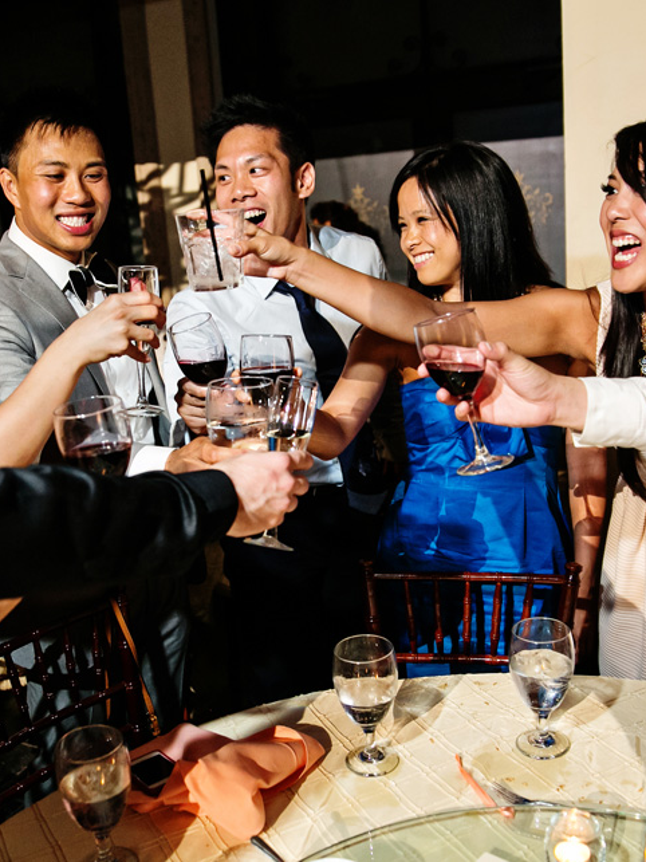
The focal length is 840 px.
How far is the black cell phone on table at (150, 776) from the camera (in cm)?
145.3
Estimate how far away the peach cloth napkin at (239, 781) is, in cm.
135.9
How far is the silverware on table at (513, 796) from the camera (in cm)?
135.7
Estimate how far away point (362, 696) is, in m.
1.473
